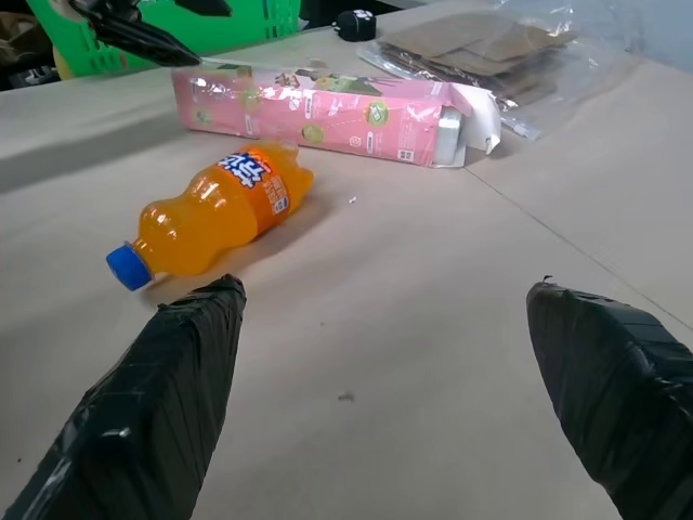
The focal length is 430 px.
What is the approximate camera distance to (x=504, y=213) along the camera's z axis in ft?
1.078

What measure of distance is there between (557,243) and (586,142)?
6.34 inches

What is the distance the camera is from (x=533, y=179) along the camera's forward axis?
0.361 m

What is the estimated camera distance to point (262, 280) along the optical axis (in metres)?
0.287

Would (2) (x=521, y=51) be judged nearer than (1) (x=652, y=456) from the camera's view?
No

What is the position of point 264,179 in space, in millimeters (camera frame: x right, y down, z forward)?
(-53, -54, 292)

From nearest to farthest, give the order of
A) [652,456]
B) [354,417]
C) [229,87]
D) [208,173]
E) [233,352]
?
[652,456] < [233,352] < [354,417] < [208,173] < [229,87]

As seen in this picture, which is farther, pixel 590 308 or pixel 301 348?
pixel 301 348

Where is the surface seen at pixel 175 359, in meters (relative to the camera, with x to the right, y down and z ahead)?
(-0.025, 0.015, 0.064)

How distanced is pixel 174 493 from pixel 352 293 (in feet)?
0.704

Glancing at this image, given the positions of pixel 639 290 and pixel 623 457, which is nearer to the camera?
pixel 623 457

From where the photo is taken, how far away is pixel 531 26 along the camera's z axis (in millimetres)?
514

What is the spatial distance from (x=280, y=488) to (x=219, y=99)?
13.65 inches

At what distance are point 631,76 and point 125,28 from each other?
54.0cm

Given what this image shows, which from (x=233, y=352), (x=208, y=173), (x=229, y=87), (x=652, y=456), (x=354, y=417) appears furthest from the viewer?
(x=229, y=87)

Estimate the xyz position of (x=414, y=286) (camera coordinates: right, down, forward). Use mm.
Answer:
(46, 18, 276)

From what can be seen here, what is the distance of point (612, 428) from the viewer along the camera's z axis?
0.068m

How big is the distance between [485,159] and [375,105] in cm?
11.2

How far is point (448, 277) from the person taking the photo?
0.281 m

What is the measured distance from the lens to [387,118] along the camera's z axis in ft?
1.184

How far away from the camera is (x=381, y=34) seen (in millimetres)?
633

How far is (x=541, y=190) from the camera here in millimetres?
349

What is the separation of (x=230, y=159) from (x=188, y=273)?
0.273 feet
